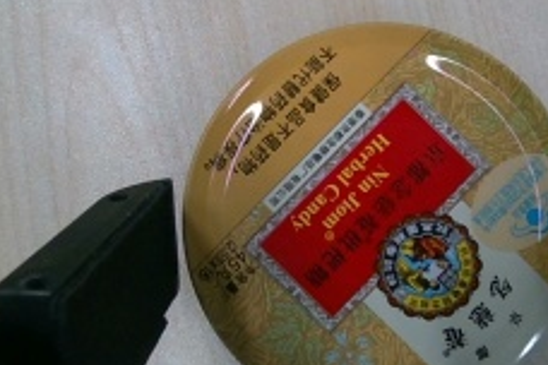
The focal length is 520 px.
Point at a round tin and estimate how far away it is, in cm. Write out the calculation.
Location: (383, 198)
Edge pixels: (241, 361), (520, 82)
Size in the image = √((520 - 241)² + (361 - 82)²) = 395 px
True size ≈ 7.0 cm
Distance = focal length · true size / size in the image = 520 · 7.0 / 395 = 9.2 cm
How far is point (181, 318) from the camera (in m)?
0.114
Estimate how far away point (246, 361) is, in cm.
9.1
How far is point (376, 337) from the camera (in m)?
0.091
